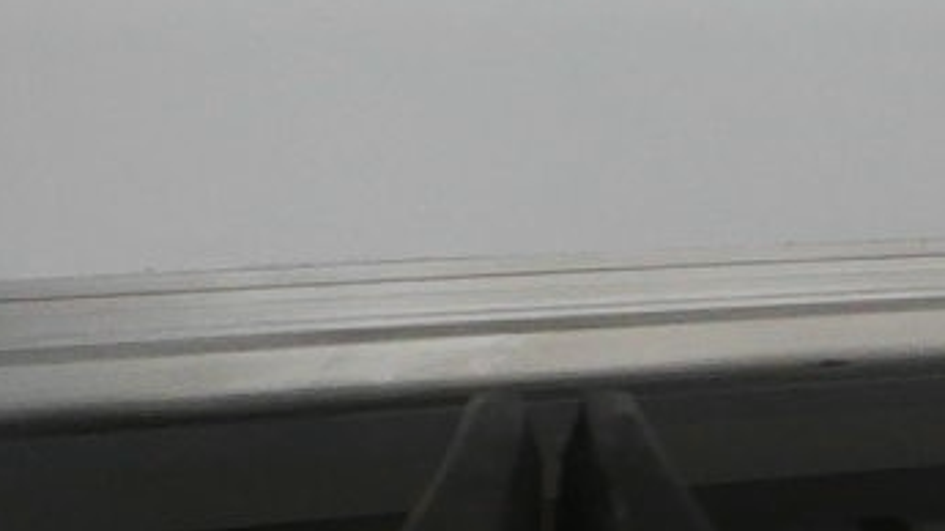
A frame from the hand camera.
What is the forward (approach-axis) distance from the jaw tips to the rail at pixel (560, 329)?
76 millimeters.
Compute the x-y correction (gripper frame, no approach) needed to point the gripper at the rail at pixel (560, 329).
Right 2 millimeters / down 28 millimeters.
